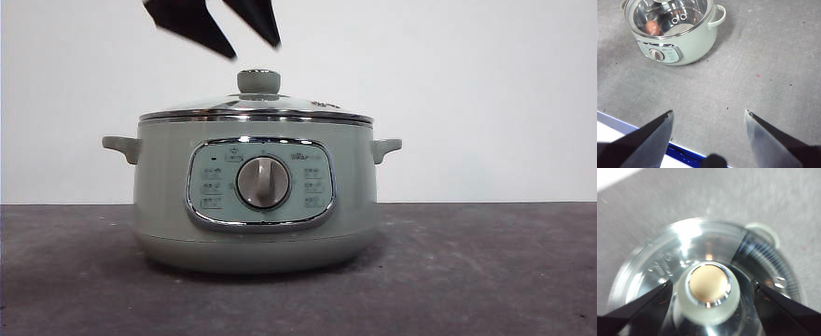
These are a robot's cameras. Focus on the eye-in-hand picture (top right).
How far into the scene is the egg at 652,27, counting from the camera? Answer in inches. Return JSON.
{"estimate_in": 17.8}

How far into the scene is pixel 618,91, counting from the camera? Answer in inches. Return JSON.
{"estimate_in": 18.4}

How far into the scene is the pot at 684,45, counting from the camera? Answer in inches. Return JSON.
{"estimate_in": 15.6}

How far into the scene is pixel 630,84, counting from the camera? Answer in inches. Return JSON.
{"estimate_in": 18.7}

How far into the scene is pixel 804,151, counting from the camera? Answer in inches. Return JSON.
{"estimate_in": 2.6}

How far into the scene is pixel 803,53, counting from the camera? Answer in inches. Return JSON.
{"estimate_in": 18.6}

